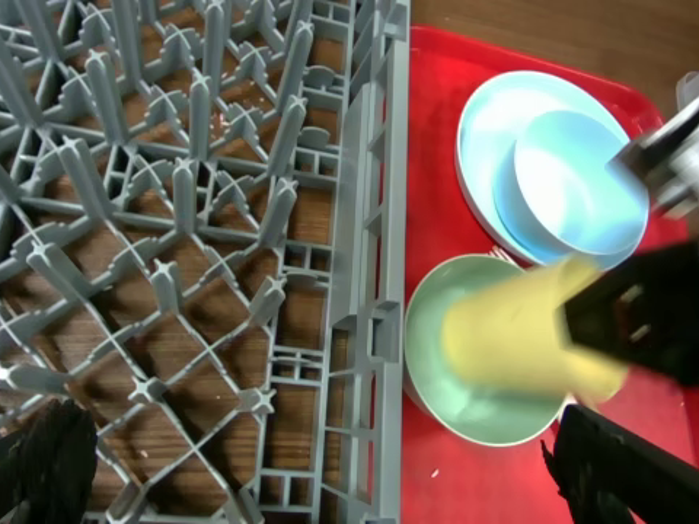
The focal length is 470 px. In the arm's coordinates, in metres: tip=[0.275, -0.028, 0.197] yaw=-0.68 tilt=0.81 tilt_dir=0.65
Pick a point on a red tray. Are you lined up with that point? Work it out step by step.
Red tray: at (472, 482)
Spot straight below the gripper: (239, 422)
Gap right in the image: about 0.157 m
Gap up in the image: about -0.037 m
Image right, in the arm's axes = (cos(yaw), sin(yaw)) = (cos(-0.68), sin(-0.68)) = (0.778, -0.629)
Image up, in the arm's axes = (-sin(yaw), cos(yaw)) = (0.629, 0.778)
Move = gap right * image right + gap up * image up = 0.157 * (0.778, -0.629) + (-0.037) * (0.629, 0.778) = (0.099, -0.128) m
New position = tip + move = (0.275, -0.028) + (0.099, -0.128) = (0.374, -0.156) m
Distance to move = sqrt(0.099^2 + (-0.128)^2) = 0.162 m
Lined up (within 0.02 m)? 0.162 >= 0.02, so no
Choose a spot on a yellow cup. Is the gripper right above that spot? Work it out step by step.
Yellow cup: at (510, 350)
Spot straight below the gripper: (239, 422)
Gap right in the image: about 0.153 m
Gap up in the image: about 0.043 m
Image right, in the arm's axes = (cos(yaw), sin(yaw)) = (cos(-0.68), sin(-0.68)) = (0.778, -0.629)
Image up, in the arm's axes = (-sin(yaw), cos(yaw)) = (0.629, 0.778)
Move = gap right * image right + gap up * image up = 0.153 * (0.778, -0.629) + 0.043 * (0.629, 0.778) = (0.146, -0.063) m
New position = tip + move = (0.275, -0.028) + (0.146, -0.063) = (0.421, -0.091) m
Distance to move = sqrt(0.146^2 + (-0.063)^2) = 0.159 m
Lined up (within 0.02 m)? 0.159 >= 0.02, so no
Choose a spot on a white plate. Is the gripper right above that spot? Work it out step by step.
White plate: at (523, 93)
Spot straight below the gripper: (239, 422)
Gap right in the image: about 0.228 m
Gap up in the image: about 0.277 m
Image right, in the arm's axes = (cos(yaw), sin(yaw)) = (cos(-0.68), sin(-0.68)) = (0.778, -0.629)
Image up, in the arm's axes = (-sin(yaw), cos(yaw)) = (0.629, 0.778)
Move = gap right * image right + gap up * image up = 0.228 * (0.778, -0.629) + 0.277 * (0.629, 0.778) = (0.352, 0.072) m
New position = tip + move = (0.275, -0.028) + (0.352, 0.072) = (0.627, 0.044) m
Distance to move = sqrt(0.352^2 + 0.072^2) = 0.359 m
Lined up (within 0.02 m)? 0.359 >= 0.02, so no
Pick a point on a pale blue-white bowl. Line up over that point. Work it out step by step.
Pale blue-white bowl: at (573, 201)
Spot straight below the gripper: (239, 422)
Gap right in the image: about 0.270 m
Gap up in the image: about 0.182 m
Image right, in the arm's axes = (cos(yaw), sin(yaw)) = (cos(-0.68), sin(-0.68)) = (0.778, -0.629)
Image up, in the arm's axes = (-sin(yaw), cos(yaw)) = (0.629, 0.778)
Move = gap right * image right + gap up * image up = 0.270 * (0.778, -0.629) + 0.182 * (0.629, 0.778) = (0.325, -0.028) m
New position = tip + move = (0.275, -0.028) + (0.325, -0.028) = (0.600, -0.056) m
Distance to move = sqrt(0.325^2 + (-0.028)^2) = 0.326 m
Already lined up (within 0.02 m)? 0.326 >= 0.02, so no
